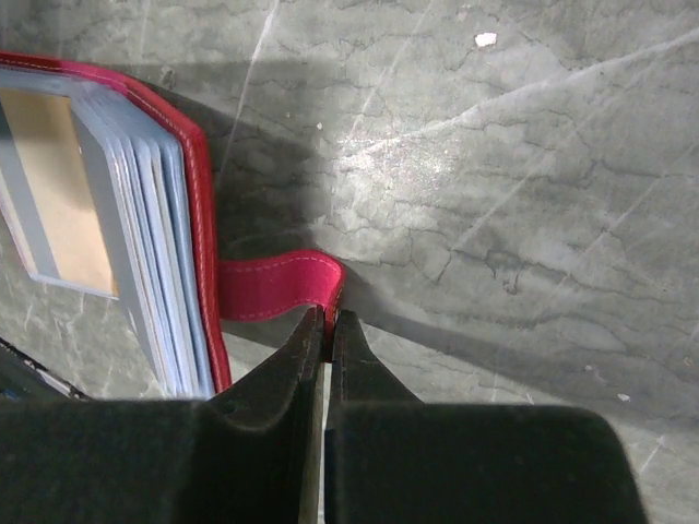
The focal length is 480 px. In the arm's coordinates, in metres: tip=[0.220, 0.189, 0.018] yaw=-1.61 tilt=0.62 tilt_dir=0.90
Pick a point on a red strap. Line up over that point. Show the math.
Red strap: pixel (277, 286)
Spot straight below the gripper: (347, 304)
Gap right in the picture ≈ -0.023 m
Gap up in the picture ≈ 0.004 m
Picture right, in the arm's axes = (cos(yaw), sin(yaw)) = (cos(-1.61), sin(-1.61)) = (-0.039, -0.999)
Picture up, in the arm's axes = (-sin(yaw), cos(yaw)) = (0.999, -0.039)
Move = gap right × picture right + gap up × picture up = -0.023 × (-0.039, -0.999) + 0.004 × (0.999, -0.039) = (0.005, 0.023) m
Goal = tip + move = (0.220, 0.189) + (0.005, 0.023) = (0.225, 0.212) m
Length of the move = √(0.005² + 0.023²) = 0.024 m
Already lined up (within 0.02 m)? 0.024 ≥ 0.02, so no
